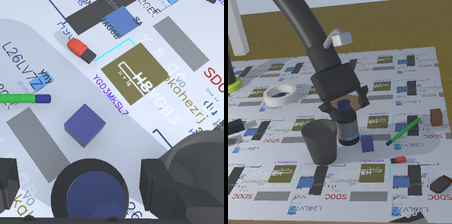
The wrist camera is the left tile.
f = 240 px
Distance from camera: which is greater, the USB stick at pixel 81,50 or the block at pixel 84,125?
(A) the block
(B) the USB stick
B
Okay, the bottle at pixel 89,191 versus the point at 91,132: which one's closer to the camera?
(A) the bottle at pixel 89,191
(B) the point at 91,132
A
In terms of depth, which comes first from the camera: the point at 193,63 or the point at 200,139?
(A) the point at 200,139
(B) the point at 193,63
A
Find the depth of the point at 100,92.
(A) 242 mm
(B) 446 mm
A
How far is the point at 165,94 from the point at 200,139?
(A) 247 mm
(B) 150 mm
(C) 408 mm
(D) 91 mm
D
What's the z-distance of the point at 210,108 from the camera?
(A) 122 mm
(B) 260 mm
B
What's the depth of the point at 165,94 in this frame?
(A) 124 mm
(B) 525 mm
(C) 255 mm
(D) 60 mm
C
